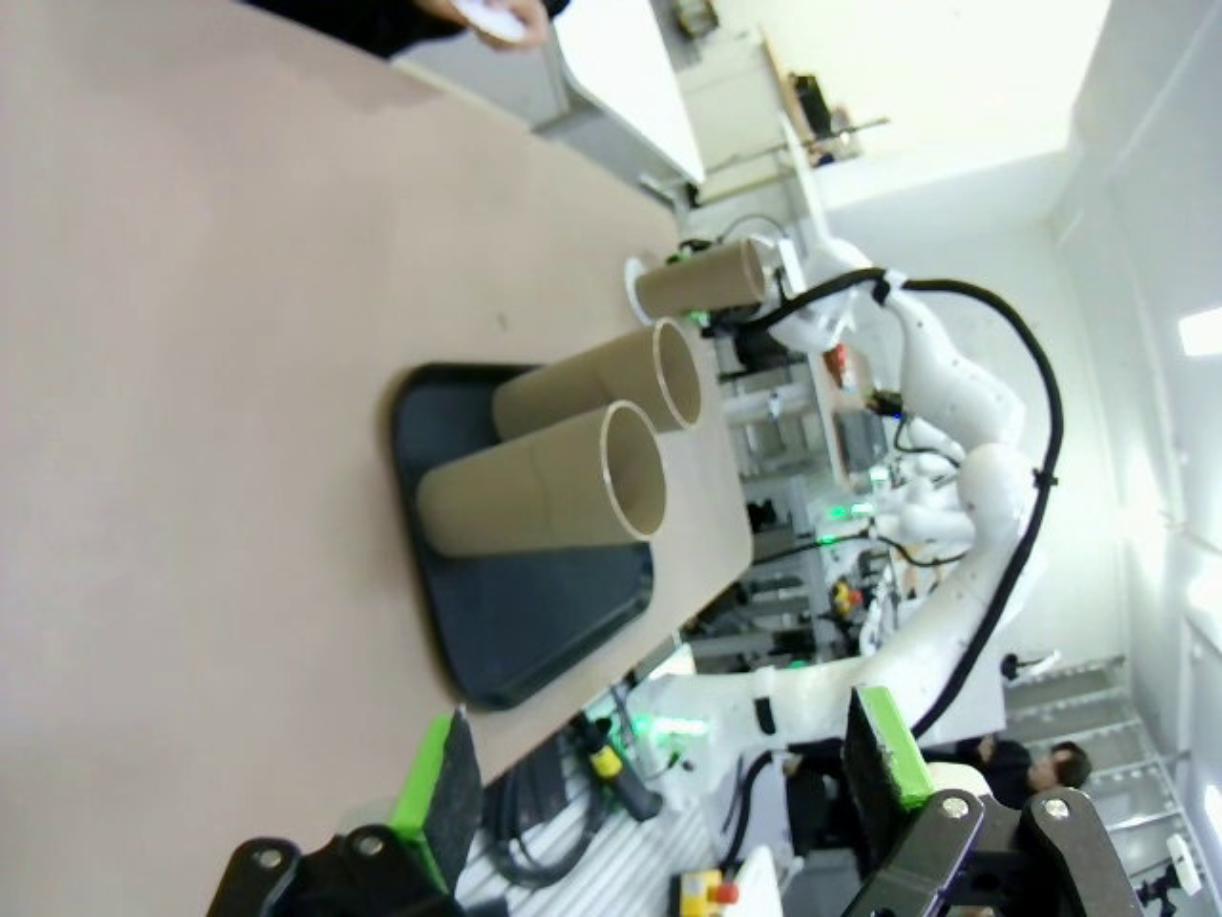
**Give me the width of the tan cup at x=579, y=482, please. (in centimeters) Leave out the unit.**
7.1

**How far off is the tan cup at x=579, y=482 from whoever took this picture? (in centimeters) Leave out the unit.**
39.2

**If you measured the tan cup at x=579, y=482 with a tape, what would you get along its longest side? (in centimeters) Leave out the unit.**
16.7

